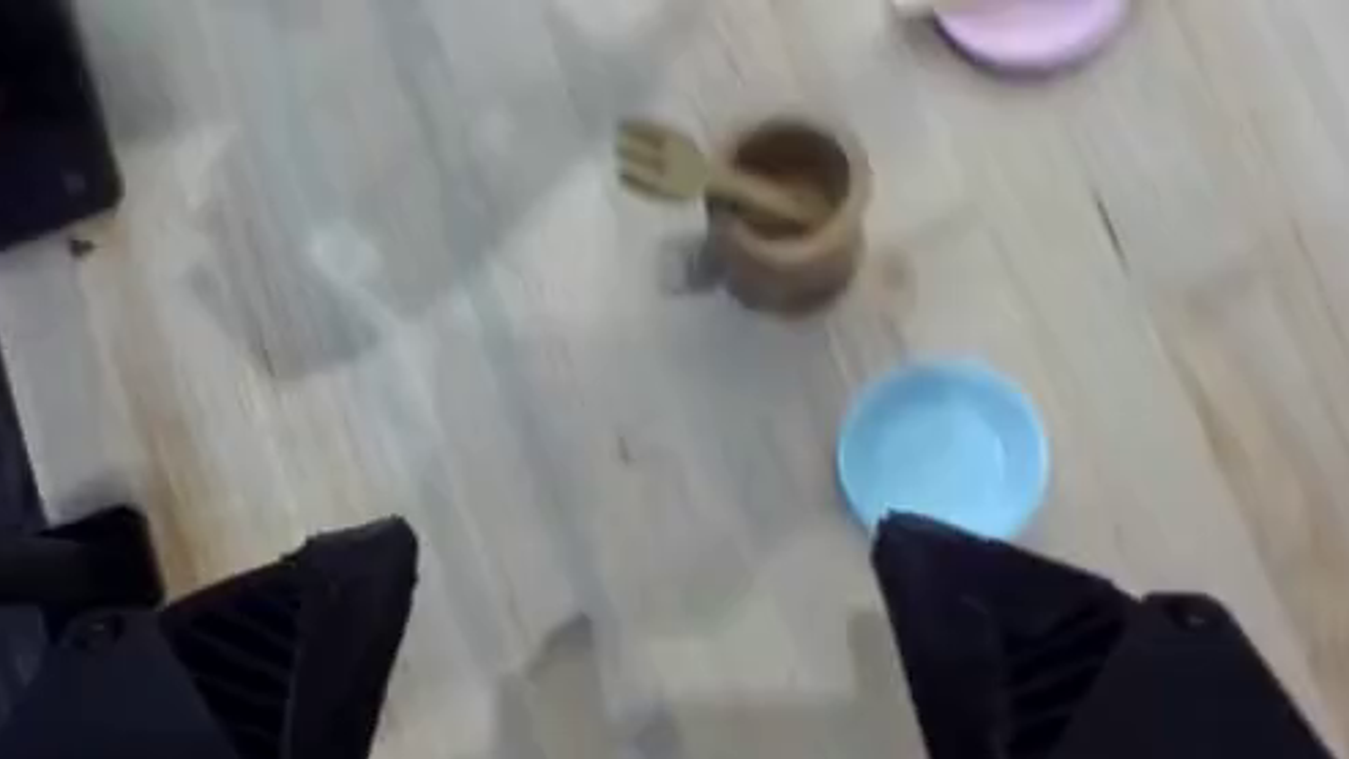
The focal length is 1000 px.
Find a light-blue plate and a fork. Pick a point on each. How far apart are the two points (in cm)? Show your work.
Light-blue plate: pixel (940, 454), depth ≈ 38.5 cm
Fork: pixel (667, 167), depth ≈ 34.5 cm
Offset in the image plane ≈ 14.5 cm
Depth offset = 38.5 - 34.5 = 4.0 cm
Total distance = √(offset in the image plane² + depth offset²) = √(14.5² + 4.0²) = 15.0 cm
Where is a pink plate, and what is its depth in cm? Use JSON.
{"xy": [1049, 42], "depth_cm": 39.3}
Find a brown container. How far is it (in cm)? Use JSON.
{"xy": [787, 268], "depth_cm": 35.1}
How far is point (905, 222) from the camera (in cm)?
39.9
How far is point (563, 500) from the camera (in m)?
0.400
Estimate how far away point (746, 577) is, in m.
0.391
